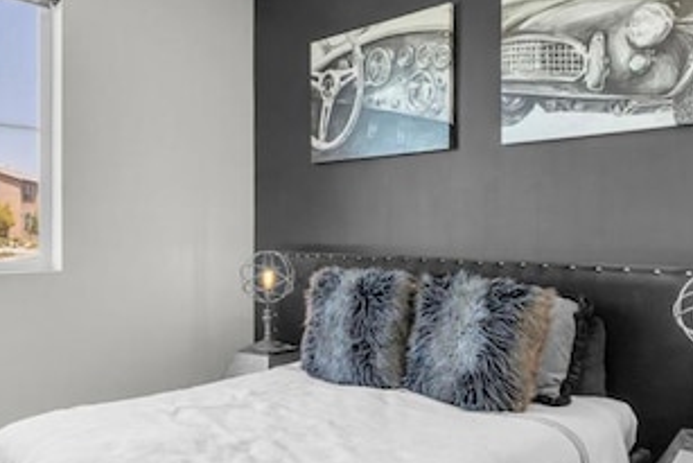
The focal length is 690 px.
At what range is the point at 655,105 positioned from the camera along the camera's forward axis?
2.65 meters

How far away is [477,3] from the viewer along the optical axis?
3.16m

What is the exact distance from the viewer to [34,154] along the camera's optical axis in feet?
10.4

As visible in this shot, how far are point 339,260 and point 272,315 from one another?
0.62 meters

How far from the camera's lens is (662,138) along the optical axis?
105 inches

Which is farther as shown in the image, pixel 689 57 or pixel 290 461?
pixel 689 57

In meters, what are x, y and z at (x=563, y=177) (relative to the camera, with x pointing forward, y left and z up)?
(2.92, -0.86, 0.22)

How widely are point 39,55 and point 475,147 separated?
2.07 m

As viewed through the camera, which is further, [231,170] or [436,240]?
[231,170]

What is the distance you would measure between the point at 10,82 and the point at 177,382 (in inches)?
69.8

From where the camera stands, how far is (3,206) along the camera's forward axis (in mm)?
3053

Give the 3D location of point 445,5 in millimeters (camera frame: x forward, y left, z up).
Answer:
(3226, -436, 1025)

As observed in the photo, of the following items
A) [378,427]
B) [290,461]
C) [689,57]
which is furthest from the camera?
[689,57]

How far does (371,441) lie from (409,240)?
62.3 inches

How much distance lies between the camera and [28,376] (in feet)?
10.1

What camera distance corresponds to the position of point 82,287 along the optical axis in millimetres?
3282

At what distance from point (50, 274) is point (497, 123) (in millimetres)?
2157

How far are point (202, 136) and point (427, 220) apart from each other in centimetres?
139

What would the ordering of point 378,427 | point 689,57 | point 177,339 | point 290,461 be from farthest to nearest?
point 177,339 > point 689,57 > point 378,427 > point 290,461

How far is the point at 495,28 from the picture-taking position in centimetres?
309

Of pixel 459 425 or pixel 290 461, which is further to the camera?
pixel 459 425

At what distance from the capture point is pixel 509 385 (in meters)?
2.30

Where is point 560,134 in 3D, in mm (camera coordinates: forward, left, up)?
(2888, -842, 388)
